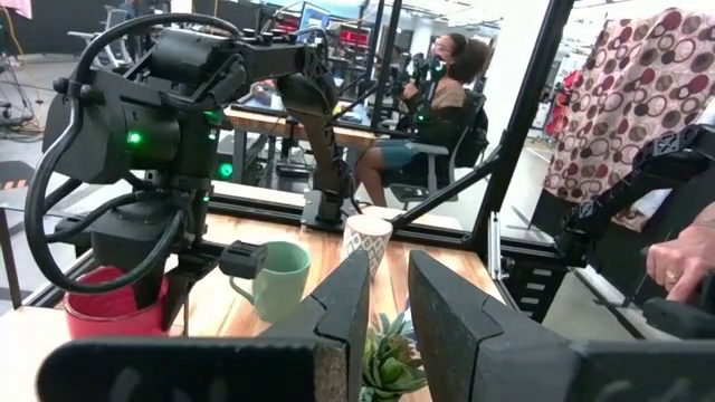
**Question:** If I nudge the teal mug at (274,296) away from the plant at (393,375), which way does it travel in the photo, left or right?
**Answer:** left

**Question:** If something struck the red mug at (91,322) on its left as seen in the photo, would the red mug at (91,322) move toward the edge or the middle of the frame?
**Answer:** the middle

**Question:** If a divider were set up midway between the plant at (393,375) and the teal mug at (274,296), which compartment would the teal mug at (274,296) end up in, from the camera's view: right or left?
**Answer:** left

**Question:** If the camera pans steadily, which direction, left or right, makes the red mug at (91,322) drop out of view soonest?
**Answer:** right

